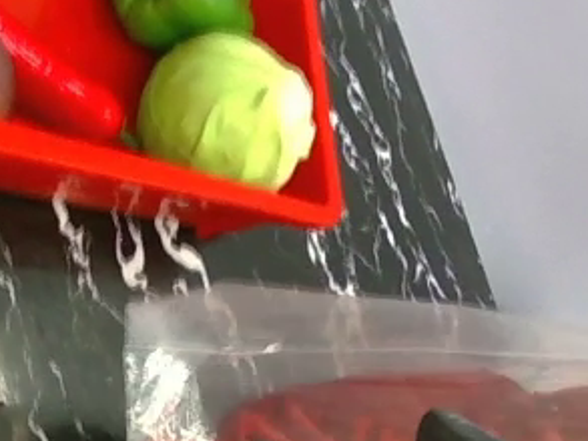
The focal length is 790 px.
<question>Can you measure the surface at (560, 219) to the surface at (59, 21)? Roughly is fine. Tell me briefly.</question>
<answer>Approximately 557mm.</answer>
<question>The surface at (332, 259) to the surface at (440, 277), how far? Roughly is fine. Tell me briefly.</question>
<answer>Estimated: 167mm.</answer>
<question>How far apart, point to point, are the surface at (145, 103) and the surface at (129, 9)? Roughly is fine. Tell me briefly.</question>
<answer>Roughly 59mm in a straight line.</answer>
